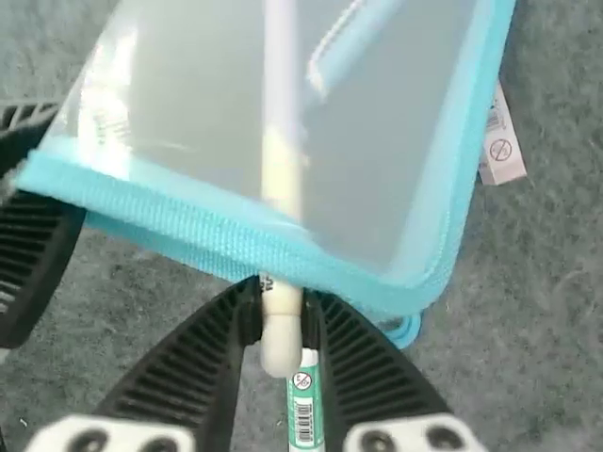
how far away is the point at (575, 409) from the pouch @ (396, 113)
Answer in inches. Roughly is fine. ~8 in
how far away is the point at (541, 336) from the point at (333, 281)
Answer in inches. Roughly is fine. ~6 in
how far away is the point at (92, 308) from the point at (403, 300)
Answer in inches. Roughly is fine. ~7 in
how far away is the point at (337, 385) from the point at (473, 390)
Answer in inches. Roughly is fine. ~7 in
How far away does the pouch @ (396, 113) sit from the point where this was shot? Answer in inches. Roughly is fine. ~8 in
